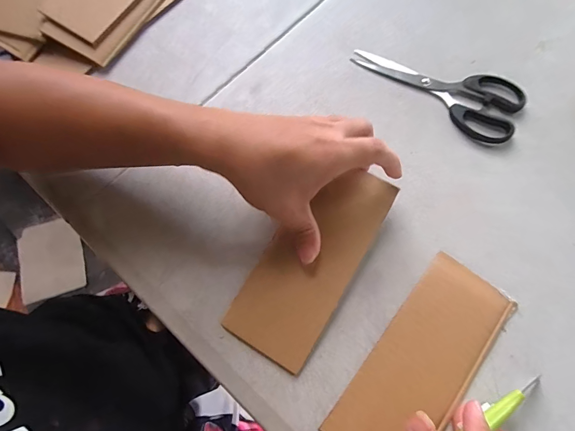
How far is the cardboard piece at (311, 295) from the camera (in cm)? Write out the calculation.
Edges: (363, 170), (260, 353)
Real size across the line of sight: about 17.8 cm
Size in the image = sqrt((363 - 260)^2 + (353 - 170)^2) = 210 px
Focal length: about 360 px
Distance = focal length * real size / size in the image = 360 * 17.8 / 210 = 30.5 cm
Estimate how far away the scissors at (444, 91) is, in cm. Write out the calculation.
Edges: (350, 60), (513, 124)
Real size across the line of sight: about 18.5 cm
Size in the image = sqrt((513 - 350)^2 + (124 - 60)^2) = 175 px
Distance = focal length * real size / size in the image = 360 * 18.5 / 175 = 38.1 cm
